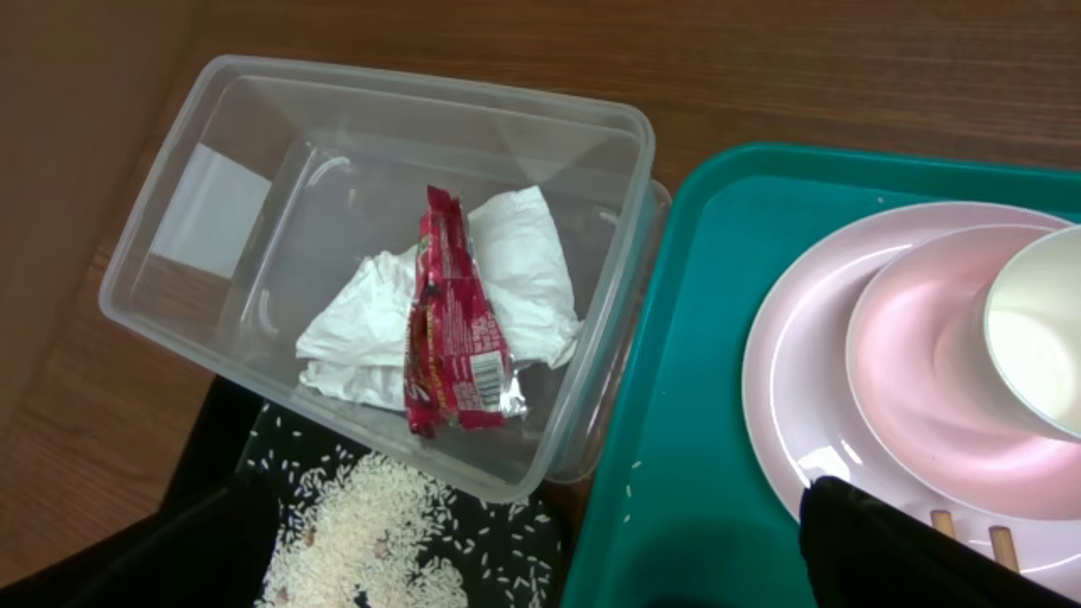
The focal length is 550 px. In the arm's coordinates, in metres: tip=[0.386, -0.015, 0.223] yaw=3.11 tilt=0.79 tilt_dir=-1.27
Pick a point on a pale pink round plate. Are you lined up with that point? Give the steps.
Pale pink round plate: pixel (813, 439)
Going straight down, the gripper lands at: (667, 476)
Offset right in the image ≈ 0.073 m
Offset up in the image ≈ 0.019 m
Image right, in the arm's axes = (cos(yaw), sin(yaw)) = (cos(3.11), sin(3.11)) = (-1.000, 0.032)
Image up, in the arm's axes = (-sin(yaw), cos(yaw)) = (-0.032, -1.000)
Move = offset right * image right + offset up * image up = 0.073 * (-1.000, 0.032) + 0.019 * (-0.032, -1.000) = (-0.074, -0.017) m
Target = tip + move = (0.386, -0.015) + (-0.074, -0.017) = (0.312, -0.032) m
Distance to move = sqrt((-0.074)^2 + (-0.017)^2) = 0.076 m
Lined up (within 0.02 m)? 0.076 >= 0.02, so no
